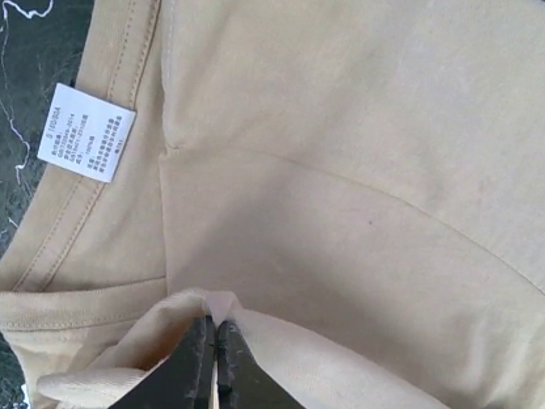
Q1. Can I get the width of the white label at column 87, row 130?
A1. around 29 mm

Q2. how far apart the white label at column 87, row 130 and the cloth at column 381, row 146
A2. around 114 mm

